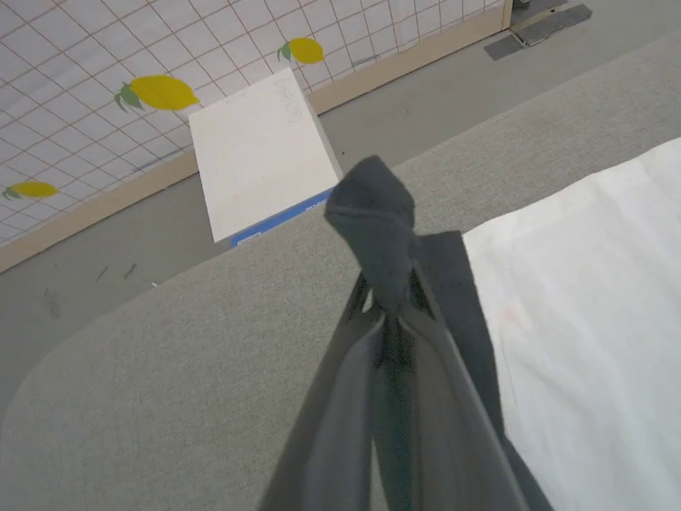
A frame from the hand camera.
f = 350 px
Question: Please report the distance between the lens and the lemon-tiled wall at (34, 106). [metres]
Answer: 0.593 m

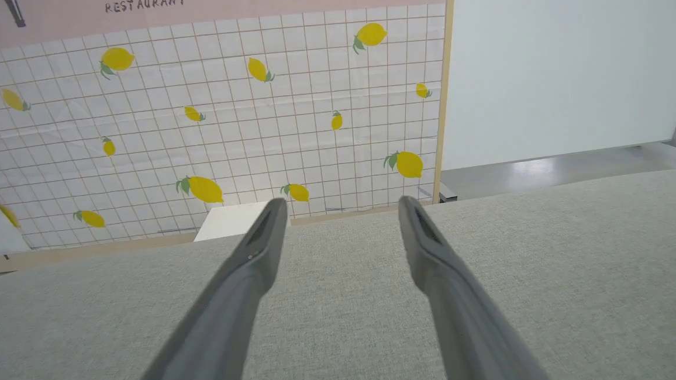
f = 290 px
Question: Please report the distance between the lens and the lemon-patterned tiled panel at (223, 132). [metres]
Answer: 0.755 m

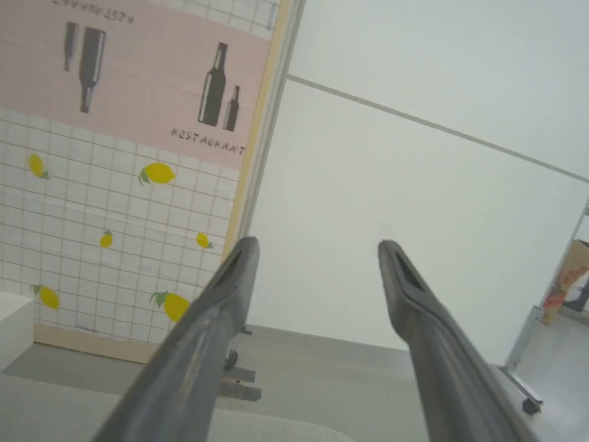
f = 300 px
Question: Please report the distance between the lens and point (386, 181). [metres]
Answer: 0.985 m

